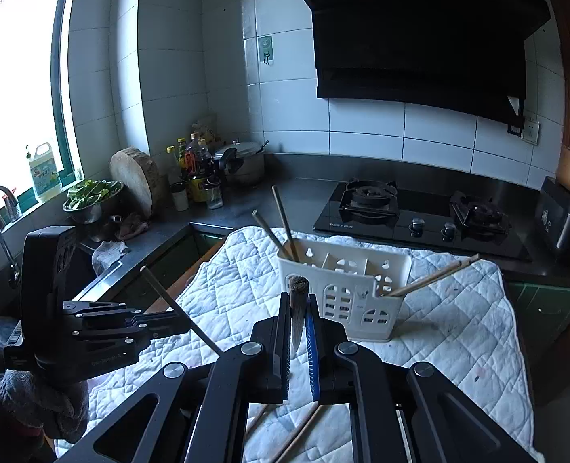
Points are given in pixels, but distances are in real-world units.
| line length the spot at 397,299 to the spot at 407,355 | 11 centimetres. |
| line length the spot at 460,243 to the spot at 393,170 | 48 centimetres. |
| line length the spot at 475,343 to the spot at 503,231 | 55 centimetres. |
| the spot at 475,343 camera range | 31 centimetres. |
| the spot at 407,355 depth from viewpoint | 33 centimetres. |
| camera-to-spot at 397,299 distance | 32 centimetres. |
